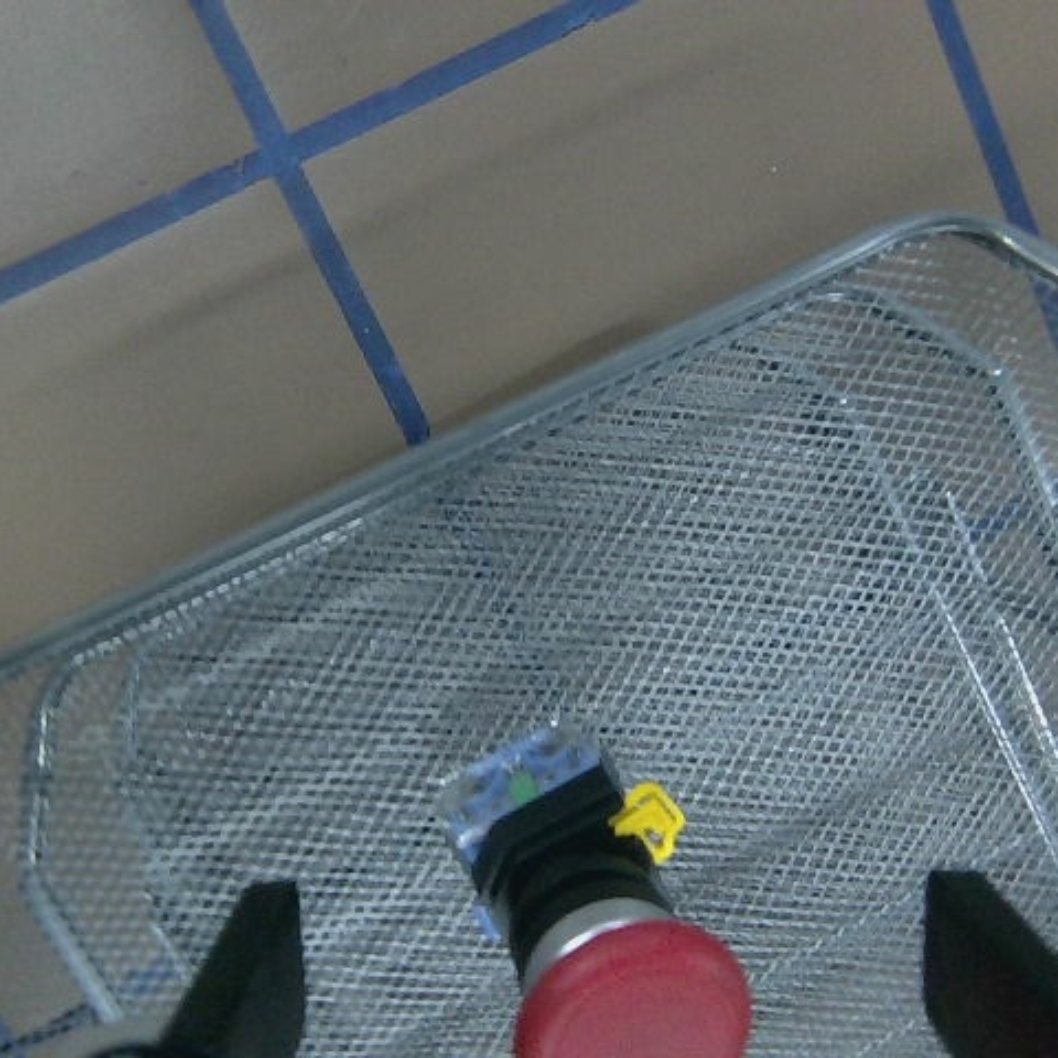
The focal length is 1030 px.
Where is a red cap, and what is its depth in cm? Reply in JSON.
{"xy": [651, 990], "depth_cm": 20.6}
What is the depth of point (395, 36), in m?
0.348
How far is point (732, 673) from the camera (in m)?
0.367
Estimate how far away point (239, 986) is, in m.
0.117
